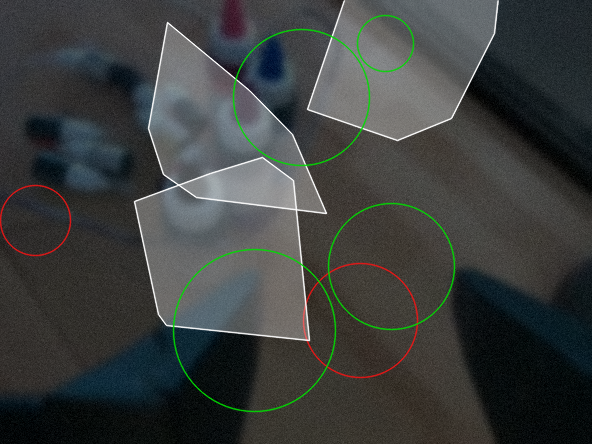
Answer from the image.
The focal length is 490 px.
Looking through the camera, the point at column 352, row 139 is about 38 centimetres away.
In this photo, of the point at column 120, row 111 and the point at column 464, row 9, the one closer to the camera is the point at column 120, row 111.
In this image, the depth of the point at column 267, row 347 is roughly 30 centimetres.
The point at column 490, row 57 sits 176 centimetres from the camera.
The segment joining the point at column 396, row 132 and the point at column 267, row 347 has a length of 20 centimetres.
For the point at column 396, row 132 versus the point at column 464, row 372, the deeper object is the point at column 396, row 132.
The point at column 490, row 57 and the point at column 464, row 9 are 27 centimetres apart.
